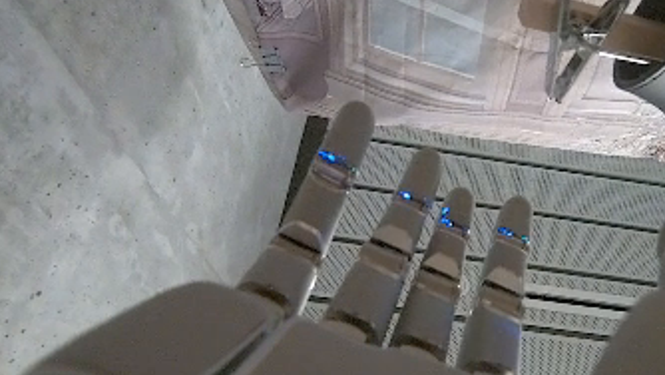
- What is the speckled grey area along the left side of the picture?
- It looks like a bare concrete surface.
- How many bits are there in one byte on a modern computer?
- Eight bits
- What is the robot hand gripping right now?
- Nothing
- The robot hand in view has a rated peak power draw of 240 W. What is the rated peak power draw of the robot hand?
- 240 W
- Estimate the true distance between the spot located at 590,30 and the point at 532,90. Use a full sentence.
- The spot located at 590,30 and the point at 532,90 are 47.9 centimetres apart.
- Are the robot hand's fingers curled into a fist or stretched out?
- Stretched out
